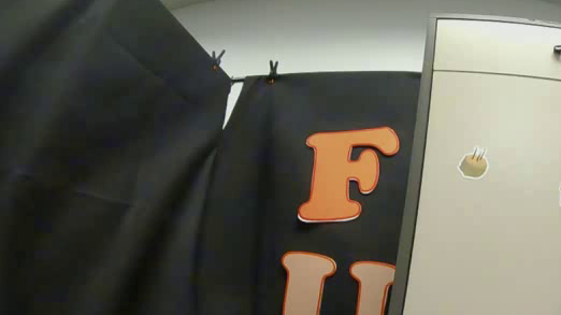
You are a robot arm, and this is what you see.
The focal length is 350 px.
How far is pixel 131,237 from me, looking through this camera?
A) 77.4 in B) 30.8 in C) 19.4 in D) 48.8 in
B)
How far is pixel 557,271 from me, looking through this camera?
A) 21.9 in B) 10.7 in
B)
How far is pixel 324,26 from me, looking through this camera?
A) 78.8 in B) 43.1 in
A)
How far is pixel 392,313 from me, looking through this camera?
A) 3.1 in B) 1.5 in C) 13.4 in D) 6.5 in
C)
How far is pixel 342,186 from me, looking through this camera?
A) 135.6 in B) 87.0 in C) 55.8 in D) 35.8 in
D)
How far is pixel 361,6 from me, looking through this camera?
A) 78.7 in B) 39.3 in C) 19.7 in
A)
